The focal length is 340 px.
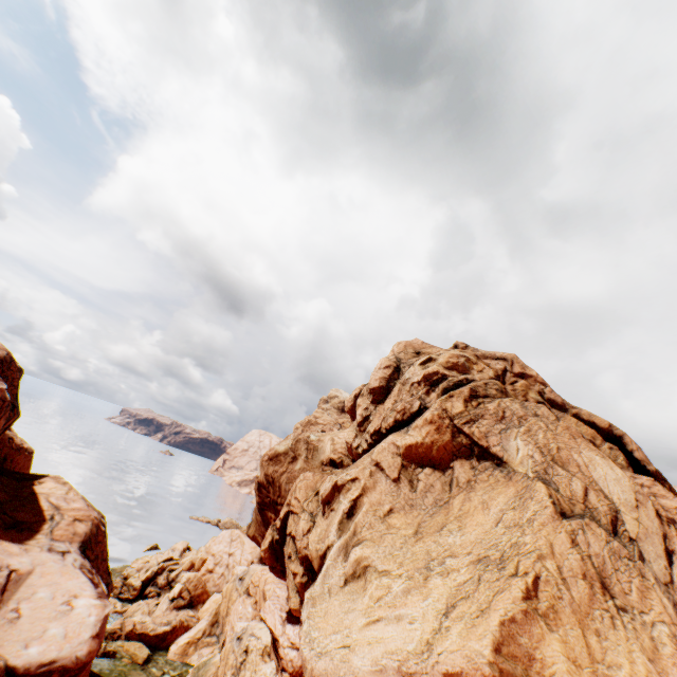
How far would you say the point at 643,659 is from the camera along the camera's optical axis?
45.0 feet

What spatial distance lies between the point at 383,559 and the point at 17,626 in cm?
1738

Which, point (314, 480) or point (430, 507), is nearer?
point (430, 507)

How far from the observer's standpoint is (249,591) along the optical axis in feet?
109

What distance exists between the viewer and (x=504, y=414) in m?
23.6

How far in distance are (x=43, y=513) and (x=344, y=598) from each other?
20.3m

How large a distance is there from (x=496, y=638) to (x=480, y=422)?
12031 millimetres

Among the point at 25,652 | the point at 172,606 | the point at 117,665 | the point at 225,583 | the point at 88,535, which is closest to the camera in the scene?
the point at 25,652

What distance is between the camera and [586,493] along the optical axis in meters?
19.9

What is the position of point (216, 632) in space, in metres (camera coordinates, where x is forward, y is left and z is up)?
(37.31, 13.47, -32.36)

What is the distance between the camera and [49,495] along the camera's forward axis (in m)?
23.7

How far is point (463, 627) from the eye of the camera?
13531 millimetres

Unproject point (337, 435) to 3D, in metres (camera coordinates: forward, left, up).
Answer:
(34.91, 0.05, -9.98)

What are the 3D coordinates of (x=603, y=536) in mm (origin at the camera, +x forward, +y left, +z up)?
(17484, -13687, -10245)

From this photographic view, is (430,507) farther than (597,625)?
Yes

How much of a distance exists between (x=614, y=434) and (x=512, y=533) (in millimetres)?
19209

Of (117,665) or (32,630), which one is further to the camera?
(117,665)

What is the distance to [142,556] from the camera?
170 feet

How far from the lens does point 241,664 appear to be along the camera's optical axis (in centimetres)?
2627

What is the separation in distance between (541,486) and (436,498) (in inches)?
230

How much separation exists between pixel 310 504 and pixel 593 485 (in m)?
18.1

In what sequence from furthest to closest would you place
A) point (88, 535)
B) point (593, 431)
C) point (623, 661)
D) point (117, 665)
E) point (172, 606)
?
point (172, 606) → point (117, 665) → point (593, 431) → point (88, 535) → point (623, 661)

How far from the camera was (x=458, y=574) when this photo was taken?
15.9m
